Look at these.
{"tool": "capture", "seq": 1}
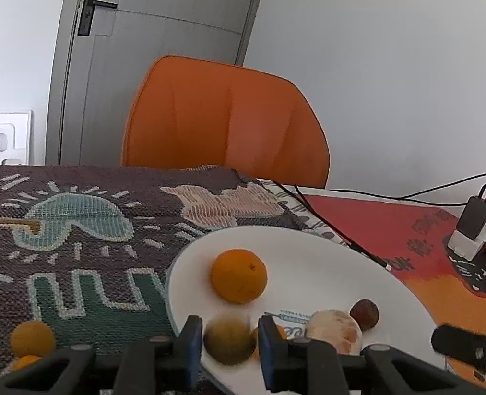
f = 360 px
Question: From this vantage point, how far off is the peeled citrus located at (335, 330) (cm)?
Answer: 23.8 cm.

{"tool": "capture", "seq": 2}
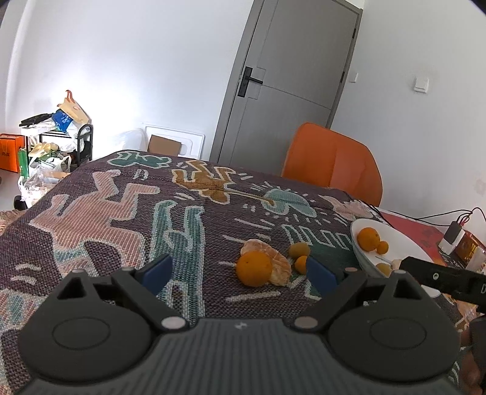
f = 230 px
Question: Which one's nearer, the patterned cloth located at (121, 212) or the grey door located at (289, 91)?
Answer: The patterned cloth.

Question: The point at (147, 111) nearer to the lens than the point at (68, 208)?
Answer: No.

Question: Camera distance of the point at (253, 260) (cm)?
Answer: 22.4 cm.

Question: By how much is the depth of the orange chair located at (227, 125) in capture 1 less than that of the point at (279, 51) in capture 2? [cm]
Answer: 59.6 cm.

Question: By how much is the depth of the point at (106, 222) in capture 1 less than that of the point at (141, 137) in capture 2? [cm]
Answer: 111.9 cm.

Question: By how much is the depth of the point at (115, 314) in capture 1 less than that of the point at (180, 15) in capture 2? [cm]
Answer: 95.3 cm.

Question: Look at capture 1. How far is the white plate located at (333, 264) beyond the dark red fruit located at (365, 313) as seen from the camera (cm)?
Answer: 4.9 cm.

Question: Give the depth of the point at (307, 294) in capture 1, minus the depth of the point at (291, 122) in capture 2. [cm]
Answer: -139.0 cm.

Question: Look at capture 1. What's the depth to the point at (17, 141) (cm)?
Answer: 136.3 cm.

